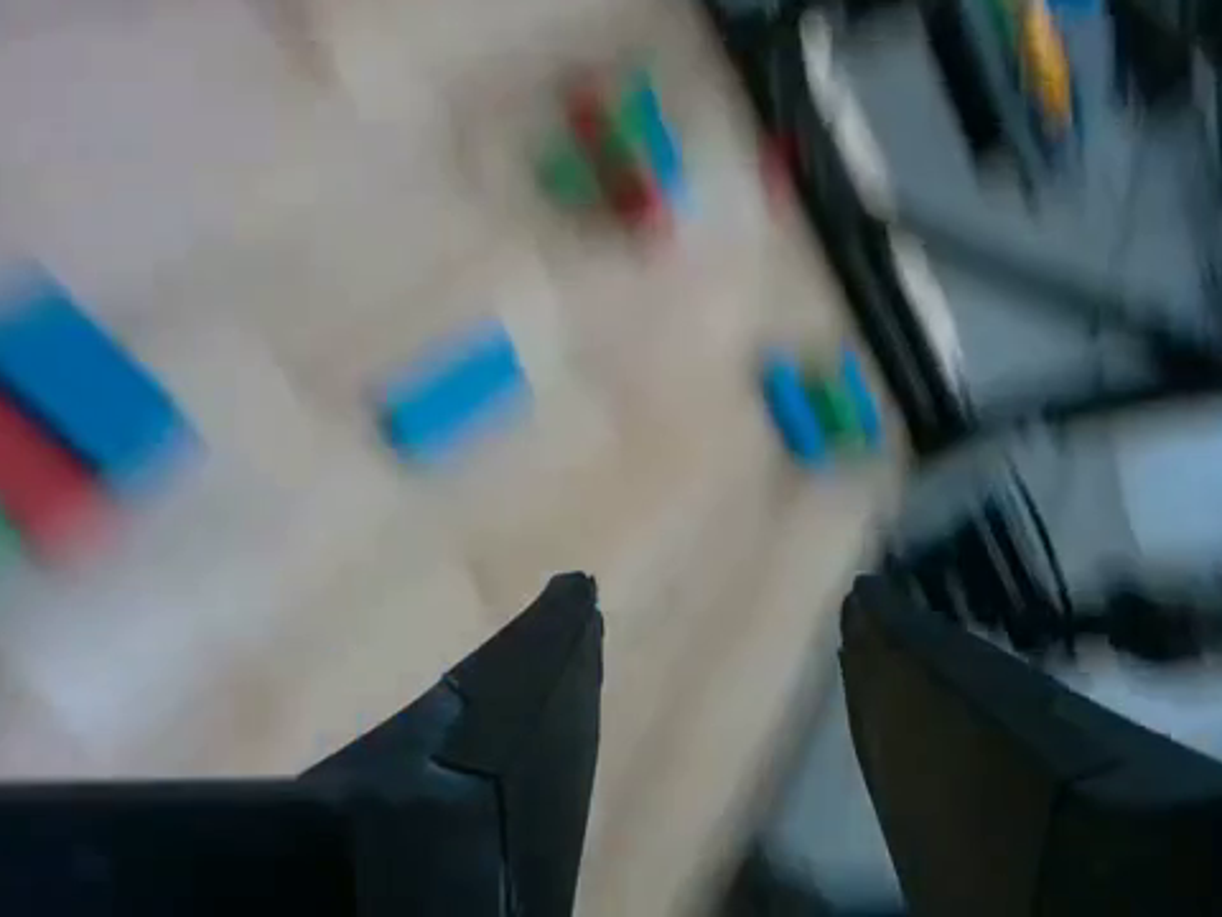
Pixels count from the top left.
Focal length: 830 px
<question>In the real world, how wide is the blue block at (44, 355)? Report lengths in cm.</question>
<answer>around 3.2 cm</answer>
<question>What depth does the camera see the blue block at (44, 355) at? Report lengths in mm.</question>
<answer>around 237 mm</answer>
